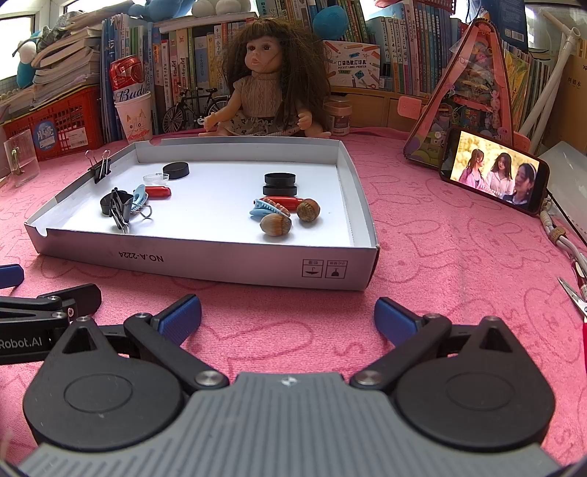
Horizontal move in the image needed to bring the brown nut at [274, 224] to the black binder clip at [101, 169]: left.
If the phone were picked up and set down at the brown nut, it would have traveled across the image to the left.
